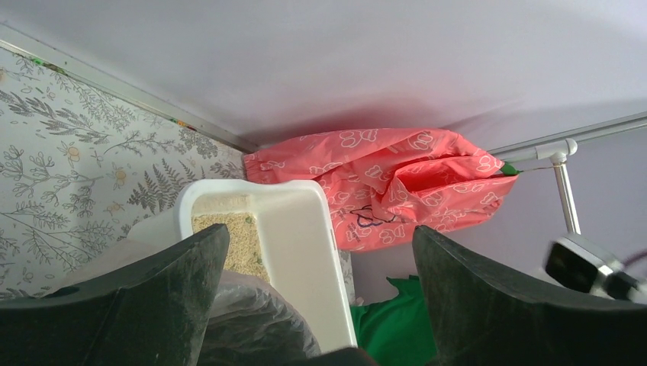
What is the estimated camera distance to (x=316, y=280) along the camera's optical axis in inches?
22.08

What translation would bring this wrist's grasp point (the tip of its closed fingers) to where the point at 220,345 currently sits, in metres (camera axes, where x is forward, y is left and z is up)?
(0.077, 0.070, -0.092)

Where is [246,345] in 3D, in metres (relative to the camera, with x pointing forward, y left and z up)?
(0.230, 0.056, -0.112)

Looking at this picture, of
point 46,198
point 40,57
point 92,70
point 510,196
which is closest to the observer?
point 46,198

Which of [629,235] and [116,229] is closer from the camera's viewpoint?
[116,229]

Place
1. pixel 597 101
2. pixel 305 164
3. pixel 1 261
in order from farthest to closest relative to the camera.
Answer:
pixel 597 101, pixel 305 164, pixel 1 261

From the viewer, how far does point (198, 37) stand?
40.2cm

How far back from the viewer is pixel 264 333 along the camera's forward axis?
0.225 metres

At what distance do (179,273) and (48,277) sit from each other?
1.113ft

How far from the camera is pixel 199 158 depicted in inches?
21.50

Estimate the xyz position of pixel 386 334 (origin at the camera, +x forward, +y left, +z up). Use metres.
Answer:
(0.847, -0.159, -0.384)

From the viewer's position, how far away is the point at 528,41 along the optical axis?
47.0 cm

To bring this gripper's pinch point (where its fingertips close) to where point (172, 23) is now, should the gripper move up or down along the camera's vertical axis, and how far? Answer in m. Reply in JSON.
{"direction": "up", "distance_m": 0.208}

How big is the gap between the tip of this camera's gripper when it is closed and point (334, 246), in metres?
0.427

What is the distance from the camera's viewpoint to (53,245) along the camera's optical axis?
0.342m

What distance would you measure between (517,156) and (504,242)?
0.303m

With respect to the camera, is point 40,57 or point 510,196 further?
point 510,196

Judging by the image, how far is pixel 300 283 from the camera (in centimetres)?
57.2

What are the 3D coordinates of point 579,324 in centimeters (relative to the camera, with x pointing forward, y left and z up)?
(5.3, -4.1, -2.2)

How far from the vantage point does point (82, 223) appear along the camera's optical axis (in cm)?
37.0

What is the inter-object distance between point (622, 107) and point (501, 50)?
45.8 cm

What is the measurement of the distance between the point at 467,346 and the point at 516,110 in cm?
72.1

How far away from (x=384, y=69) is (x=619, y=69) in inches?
16.64

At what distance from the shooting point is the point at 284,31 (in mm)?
407

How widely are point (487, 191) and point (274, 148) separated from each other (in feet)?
1.431

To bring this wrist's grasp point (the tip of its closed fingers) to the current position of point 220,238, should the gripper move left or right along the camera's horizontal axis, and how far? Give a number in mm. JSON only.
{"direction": "left", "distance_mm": 42}
